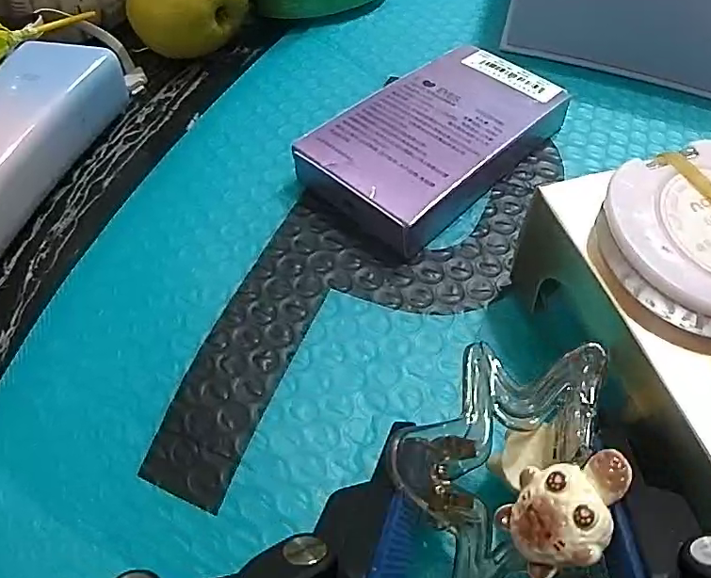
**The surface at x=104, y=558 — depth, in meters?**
Somewhere near 0.122 m.

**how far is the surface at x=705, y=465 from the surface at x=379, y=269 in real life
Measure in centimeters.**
My estimate is 10.3 cm.

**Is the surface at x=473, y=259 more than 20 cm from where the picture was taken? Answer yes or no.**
no

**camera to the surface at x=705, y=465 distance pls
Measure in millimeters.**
The depth is 92 mm.

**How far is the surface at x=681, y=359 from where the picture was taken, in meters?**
Its depth is about 0.102 m.

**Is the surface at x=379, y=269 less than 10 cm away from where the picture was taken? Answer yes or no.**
no

